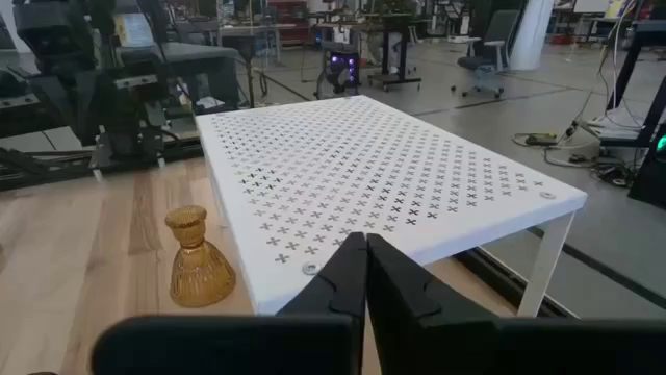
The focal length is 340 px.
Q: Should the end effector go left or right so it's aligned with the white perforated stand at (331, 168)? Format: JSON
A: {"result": "left"}
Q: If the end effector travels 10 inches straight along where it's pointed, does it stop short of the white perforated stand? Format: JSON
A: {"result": false}
